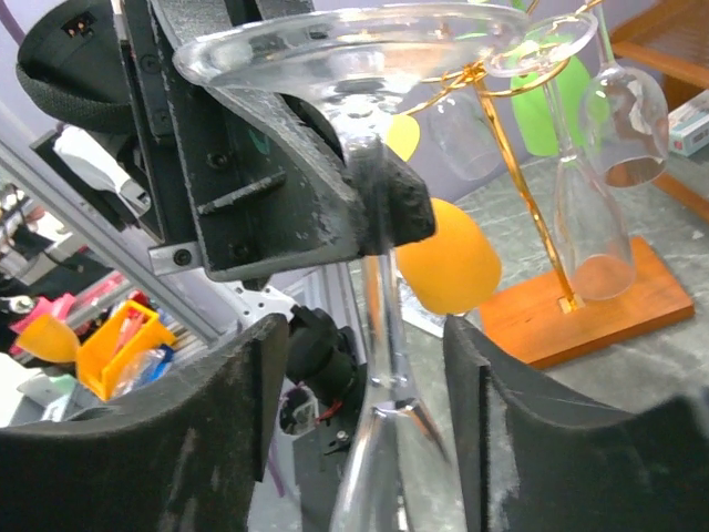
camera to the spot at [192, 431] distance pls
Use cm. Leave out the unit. 7.9
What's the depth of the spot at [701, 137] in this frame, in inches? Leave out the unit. 23.1
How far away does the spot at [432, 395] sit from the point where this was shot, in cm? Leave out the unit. 57.7
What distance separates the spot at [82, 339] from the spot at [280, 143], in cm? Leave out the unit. 125.1
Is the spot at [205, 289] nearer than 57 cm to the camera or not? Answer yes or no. No
